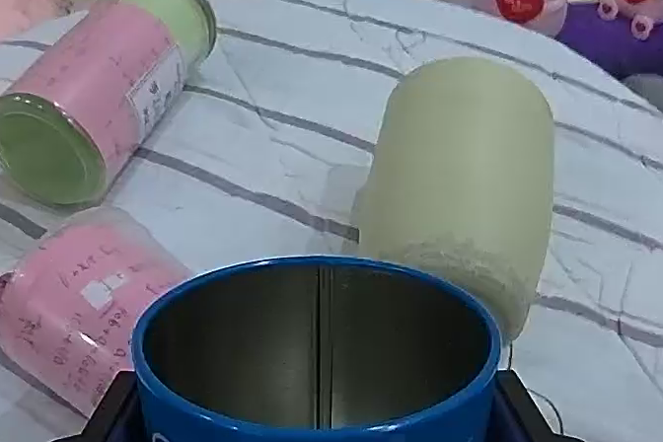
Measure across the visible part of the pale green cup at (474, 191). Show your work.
True size ≈ 7.1 cm
Opposite edges: (372, 159), (553, 216)
Apparent size = sqrt((553 - 372)^2 + (216 - 159)^2) = 190 px
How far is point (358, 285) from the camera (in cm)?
12.9
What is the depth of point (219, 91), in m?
0.341
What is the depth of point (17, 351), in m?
0.177
